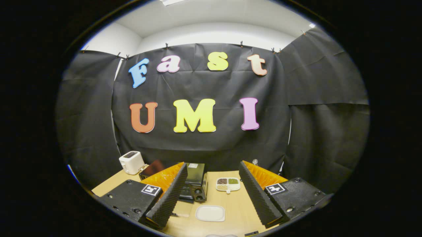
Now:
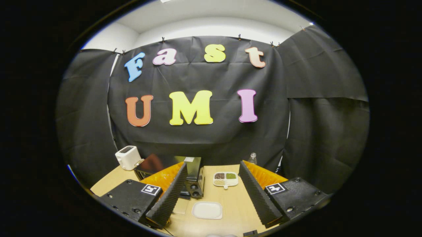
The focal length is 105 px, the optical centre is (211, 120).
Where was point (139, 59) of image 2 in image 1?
[143, 65]
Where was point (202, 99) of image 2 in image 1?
[205, 108]
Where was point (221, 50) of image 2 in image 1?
[224, 58]
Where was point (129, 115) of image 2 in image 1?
[133, 121]
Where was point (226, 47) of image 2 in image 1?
[229, 55]
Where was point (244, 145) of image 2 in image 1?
[246, 152]
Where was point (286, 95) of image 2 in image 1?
[286, 103]
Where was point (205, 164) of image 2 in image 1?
[208, 170]
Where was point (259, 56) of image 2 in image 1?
[261, 63]
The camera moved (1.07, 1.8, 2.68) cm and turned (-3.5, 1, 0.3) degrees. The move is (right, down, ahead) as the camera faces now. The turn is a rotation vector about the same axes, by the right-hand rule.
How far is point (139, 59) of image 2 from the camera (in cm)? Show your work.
In image 1: (143, 65)
Lens distortion: too large to triangulate
Estimated depth ≈ 71.3 cm
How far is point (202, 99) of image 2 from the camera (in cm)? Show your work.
In image 1: (205, 108)
Lens distortion: small
Without the rotation = (205, 108) rotated by (3.5, -1, -0.3) degrees = (203, 101)
Shift in y = 101 - 99 = 2 px, too small to triangulate
Estimated depth ≈ 84.0 cm
